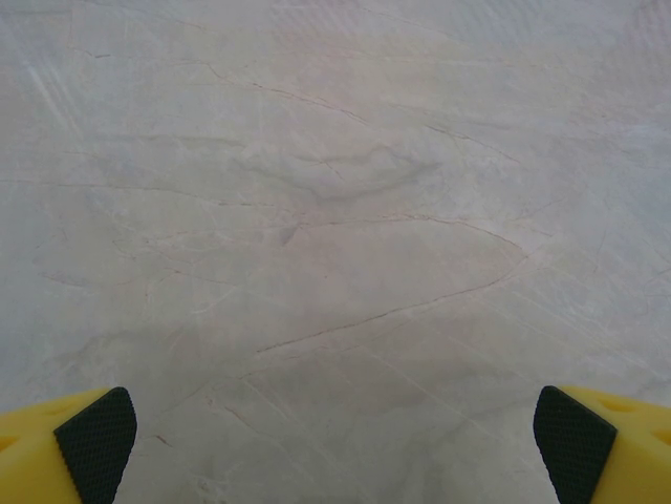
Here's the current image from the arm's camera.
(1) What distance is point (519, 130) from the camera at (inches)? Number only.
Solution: 8.8
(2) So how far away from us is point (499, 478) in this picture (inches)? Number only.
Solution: 5.0
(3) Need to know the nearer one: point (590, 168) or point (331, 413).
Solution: point (331, 413)
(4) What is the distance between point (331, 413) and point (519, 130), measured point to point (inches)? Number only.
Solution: 7.1
